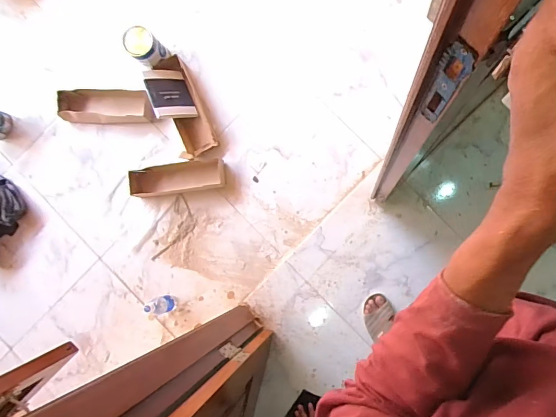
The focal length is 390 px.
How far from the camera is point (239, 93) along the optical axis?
1.50 metres

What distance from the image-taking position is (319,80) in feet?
4.95

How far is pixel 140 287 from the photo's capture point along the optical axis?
155.6 cm

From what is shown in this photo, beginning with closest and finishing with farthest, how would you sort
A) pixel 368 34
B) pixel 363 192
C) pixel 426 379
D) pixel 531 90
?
pixel 531 90 → pixel 426 379 → pixel 363 192 → pixel 368 34

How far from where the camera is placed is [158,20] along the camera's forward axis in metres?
1.62

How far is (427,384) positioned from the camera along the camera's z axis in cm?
26.0

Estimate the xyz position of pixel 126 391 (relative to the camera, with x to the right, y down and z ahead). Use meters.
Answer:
(-0.283, 0.352, 0.744)

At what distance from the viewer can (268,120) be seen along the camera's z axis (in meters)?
1.48

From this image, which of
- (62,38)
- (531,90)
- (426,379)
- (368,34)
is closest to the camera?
(531,90)

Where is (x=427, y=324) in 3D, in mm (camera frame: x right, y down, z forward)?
(108, 84, 257)

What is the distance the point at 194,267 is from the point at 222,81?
27.15 inches

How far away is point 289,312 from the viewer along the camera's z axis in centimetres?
137.8

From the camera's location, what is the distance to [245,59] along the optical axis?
151.7cm

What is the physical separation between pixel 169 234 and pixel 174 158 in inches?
11.17

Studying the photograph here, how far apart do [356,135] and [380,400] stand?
125.1 centimetres

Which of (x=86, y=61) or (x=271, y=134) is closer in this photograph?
(x=271, y=134)

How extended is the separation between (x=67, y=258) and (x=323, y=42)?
1.31 meters

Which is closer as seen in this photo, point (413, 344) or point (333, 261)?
point (413, 344)

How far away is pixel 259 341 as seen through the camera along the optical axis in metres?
1.26

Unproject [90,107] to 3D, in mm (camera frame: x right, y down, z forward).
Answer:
(-709, -376, 1660)

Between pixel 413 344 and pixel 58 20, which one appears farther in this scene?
pixel 58 20

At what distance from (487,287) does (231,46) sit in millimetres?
1486

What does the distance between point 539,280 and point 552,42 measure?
1333 millimetres
